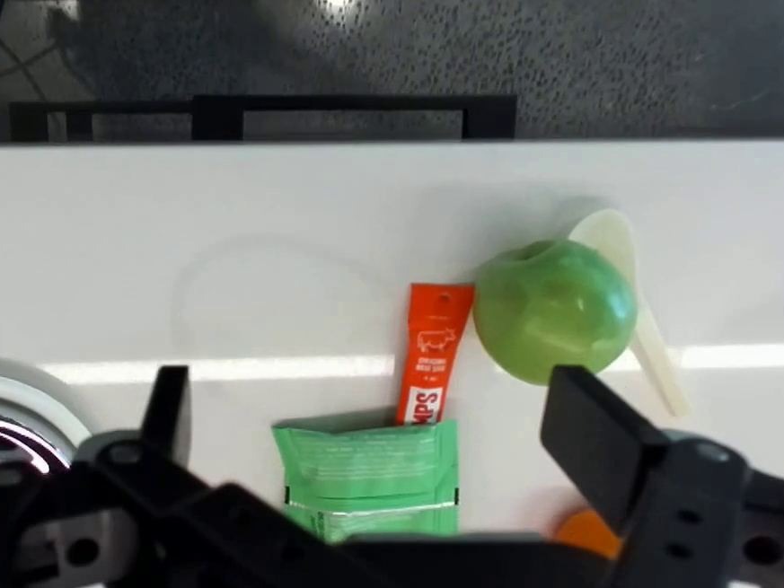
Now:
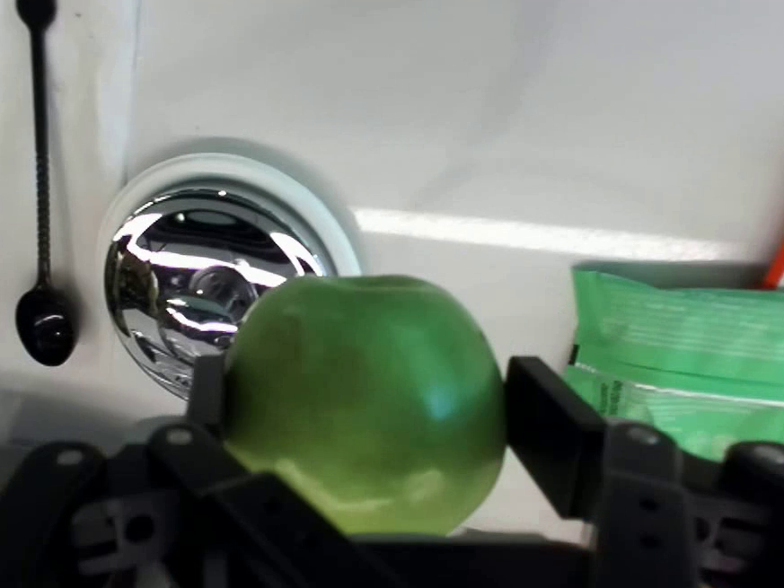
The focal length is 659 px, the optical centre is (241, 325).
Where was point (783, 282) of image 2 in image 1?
[407, 418]
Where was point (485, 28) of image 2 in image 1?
[171, 259]
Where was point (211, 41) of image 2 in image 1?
out of view
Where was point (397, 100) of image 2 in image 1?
[113, 315]
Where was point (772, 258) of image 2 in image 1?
[398, 402]
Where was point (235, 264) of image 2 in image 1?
out of view
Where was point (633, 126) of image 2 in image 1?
[289, 320]
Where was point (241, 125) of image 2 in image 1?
out of view
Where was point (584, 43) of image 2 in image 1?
[243, 267]
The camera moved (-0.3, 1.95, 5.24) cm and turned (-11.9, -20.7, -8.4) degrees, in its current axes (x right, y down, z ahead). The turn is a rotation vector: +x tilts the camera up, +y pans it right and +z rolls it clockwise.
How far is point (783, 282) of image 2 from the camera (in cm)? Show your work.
In image 1: (407, 418)
Lens distortion: small
Without the rotation = (407, 418) rotated by (11.9, 20.7, 8.4) degrees = (686, 330)
Parallax in x = 686 − 783 = -97 px
Pixels from centre = 686 − 241 = 445 px
Depth = (focal length × move right − pixels from centre × move ahead) ÷ parallax = (659 × (-0.3) − 445 × 5.24) ÷ (-97) = (-197.7 − 2331.8) ÷ (-97) = -2529.5 ÷ (-97) = 26.1 cm
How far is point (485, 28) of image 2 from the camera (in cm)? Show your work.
In image 1: (171, 259)
Lens distortion: small
Without the rotation = (171, 259) rotated by (11.9, 20.7, 8.4) degrees = (438, 118)
Parallax in y = 118 − 28 = 90 px
Pixels from centre = 118 − 325 = -207 px
Depth = (focal length × move down − pixels from centre × move ahead) ÷ parallax = (659 × 1.95 − (-207) × 5.24) ÷ 90 = (1285.05 − (-1084.68)) ÷ 90 = 2369.73 ÷ 90 = 26.3 cm
